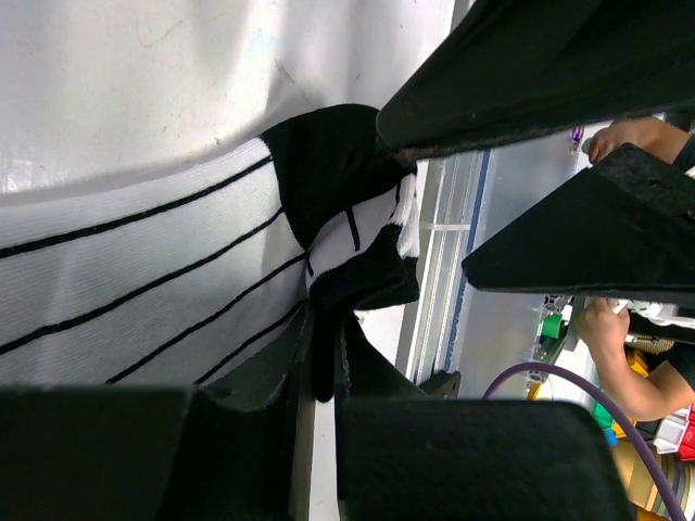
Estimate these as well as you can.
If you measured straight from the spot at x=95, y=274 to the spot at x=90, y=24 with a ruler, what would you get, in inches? It comes to 2.0 in.
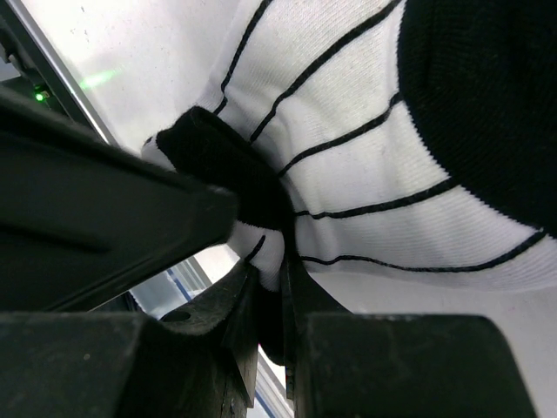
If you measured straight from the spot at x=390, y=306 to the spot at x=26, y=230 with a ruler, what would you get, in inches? It comes to 4.4 in.
